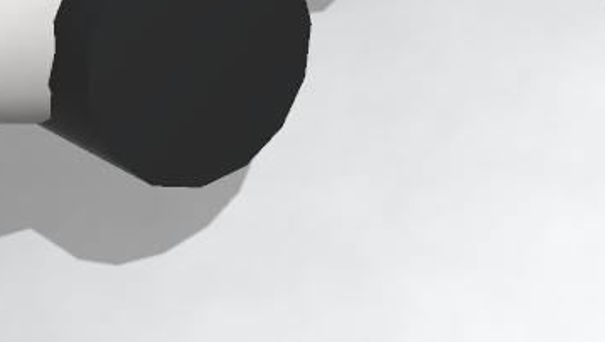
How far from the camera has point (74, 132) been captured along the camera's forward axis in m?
0.350

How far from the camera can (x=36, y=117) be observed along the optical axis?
1.166 ft

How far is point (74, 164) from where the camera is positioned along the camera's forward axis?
1.877 feet

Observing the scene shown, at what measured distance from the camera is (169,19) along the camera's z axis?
13.22 inches

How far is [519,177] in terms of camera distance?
443 mm

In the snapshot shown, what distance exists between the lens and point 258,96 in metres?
0.379
